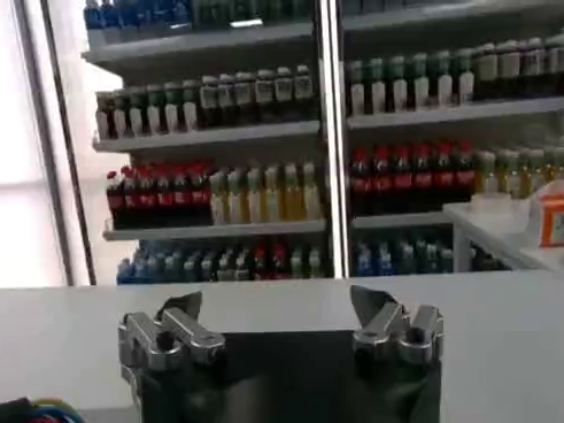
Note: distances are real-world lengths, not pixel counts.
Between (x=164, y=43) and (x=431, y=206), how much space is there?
1.133 metres

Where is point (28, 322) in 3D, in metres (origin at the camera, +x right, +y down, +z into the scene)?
(-0.409, 0.178, 0.589)

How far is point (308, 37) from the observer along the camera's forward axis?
4.572 ft

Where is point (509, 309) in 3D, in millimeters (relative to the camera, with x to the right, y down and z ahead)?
(312, 135, 527)

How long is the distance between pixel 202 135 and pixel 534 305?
1165 millimetres

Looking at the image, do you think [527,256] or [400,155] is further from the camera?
[400,155]

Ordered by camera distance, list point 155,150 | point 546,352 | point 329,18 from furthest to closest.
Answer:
point 155,150, point 329,18, point 546,352

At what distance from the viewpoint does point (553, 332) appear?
1.530 feet

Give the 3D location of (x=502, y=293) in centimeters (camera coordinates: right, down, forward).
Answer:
(33.0, 12.3, 57.7)

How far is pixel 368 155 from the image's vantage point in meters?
1.411

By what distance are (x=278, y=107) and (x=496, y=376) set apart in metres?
1.196

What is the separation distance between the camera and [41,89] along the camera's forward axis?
208.1cm

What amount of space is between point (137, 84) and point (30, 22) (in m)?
0.865

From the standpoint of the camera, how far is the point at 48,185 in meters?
2.149

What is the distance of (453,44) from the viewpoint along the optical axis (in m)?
1.543

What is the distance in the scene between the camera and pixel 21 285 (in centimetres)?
234.1

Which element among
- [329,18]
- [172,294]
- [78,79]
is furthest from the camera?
[78,79]

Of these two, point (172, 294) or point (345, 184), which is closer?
point (172, 294)

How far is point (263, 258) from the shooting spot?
146.4 centimetres

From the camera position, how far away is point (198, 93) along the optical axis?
1440 mm

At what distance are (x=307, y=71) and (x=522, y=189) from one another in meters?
0.851

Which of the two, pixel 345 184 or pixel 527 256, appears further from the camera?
pixel 345 184

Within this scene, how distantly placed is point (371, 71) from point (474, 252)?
74.6 cm
